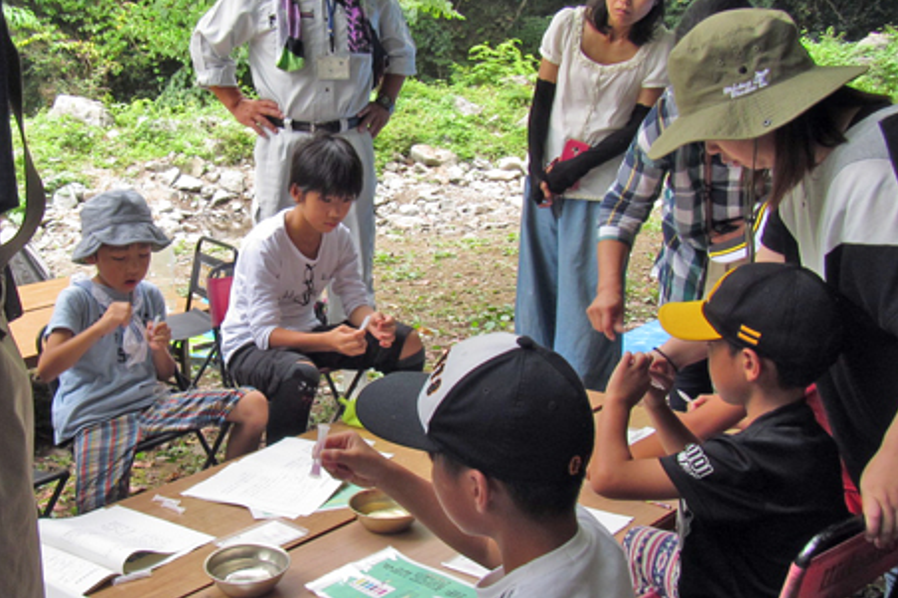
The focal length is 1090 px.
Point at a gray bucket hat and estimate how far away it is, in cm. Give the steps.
Location: (744, 80)
Edge pixels: (648, 149), (863, 66)
Size in the image = sqrt((863 - 648)^2 + (149 - 66)^2) = 230 px
True size: about 30.1 cm
Depth = focal length * true size / size in the image = 1090 * 30.1 / 230 = 142.6 cm
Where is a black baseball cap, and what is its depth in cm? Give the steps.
Location: (489, 410)
Edge pixels: (360, 394), (593, 424)
Size in the image = sqrt((593 - 360)^2 + (424 - 394)^2) = 235 px
True size: about 24.3 cm
Depth = focal length * true size / size in the image = 1090 * 24.3 / 235 = 112.7 cm
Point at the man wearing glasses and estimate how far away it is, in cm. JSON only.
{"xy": [308, 48], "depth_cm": 287.7}
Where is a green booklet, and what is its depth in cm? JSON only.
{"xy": [398, 591], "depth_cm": 146.9}
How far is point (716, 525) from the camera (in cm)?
143.0
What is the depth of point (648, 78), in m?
2.607
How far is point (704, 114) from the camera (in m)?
1.435
